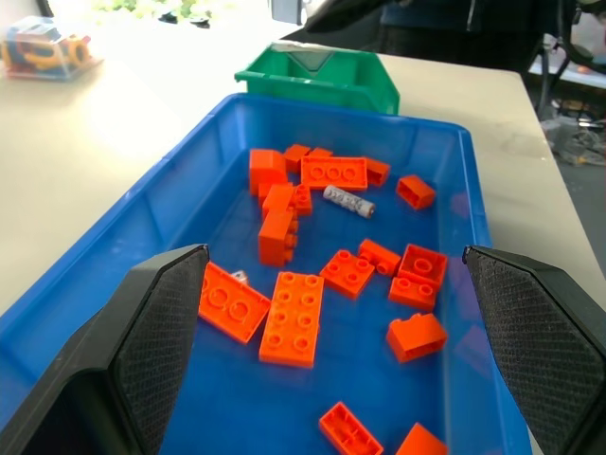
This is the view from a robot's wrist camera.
- line length the batteries at column 349, row 202 to the spot at column 273, row 138: 11.5 centimetres
- sensor-to-batteries at column 349, row 202 distance: 31.2 centimetres
- the spot at column 74, row 254 z-depth: 19.5 centimetres
